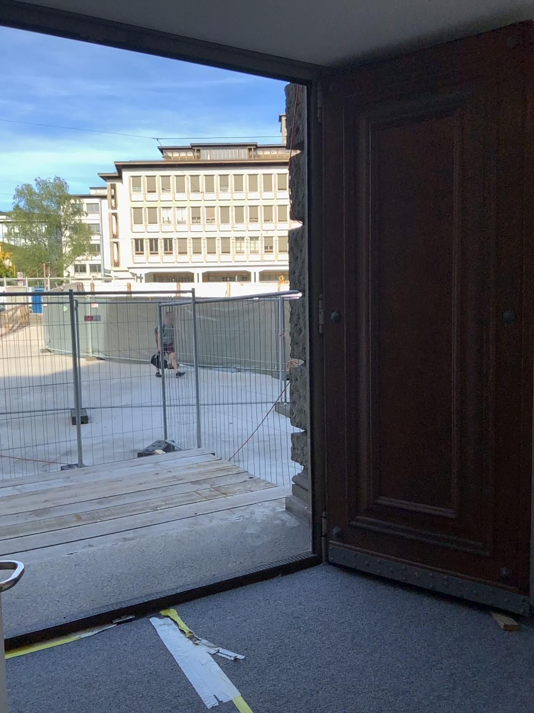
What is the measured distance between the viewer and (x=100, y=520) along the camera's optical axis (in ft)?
14.4

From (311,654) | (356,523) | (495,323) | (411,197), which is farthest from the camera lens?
(356,523)

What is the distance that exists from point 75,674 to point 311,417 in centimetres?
179

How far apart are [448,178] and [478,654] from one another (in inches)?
88.5

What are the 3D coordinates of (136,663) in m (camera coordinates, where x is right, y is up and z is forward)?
(-0.58, -1.40, 2.65)

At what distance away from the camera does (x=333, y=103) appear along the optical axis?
3.38 metres

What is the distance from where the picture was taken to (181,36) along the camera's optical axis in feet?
9.47

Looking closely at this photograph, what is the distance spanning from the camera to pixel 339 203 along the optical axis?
3.39 m

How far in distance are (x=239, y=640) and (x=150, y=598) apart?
2.04ft

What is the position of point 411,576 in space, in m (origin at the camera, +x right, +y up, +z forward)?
(0.80, -1.24, 3.24)

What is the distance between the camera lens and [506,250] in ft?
9.39

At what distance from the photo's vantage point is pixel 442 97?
2.98 m

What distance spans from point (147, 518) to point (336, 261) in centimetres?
240

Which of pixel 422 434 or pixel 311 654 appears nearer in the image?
pixel 311 654

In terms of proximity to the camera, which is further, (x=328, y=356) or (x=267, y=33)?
(x=328, y=356)

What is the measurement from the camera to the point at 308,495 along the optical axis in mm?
3654

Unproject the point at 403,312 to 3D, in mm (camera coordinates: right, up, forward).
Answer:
(737, 197, 3184)

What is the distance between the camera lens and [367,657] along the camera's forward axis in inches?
104

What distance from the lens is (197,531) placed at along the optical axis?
160 inches

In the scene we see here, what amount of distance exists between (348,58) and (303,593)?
2928mm

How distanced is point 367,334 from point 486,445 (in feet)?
2.81

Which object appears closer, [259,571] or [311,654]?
[311,654]

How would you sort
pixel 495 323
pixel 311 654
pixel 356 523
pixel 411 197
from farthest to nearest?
pixel 356 523
pixel 411 197
pixel 495 323
pixel 311 654
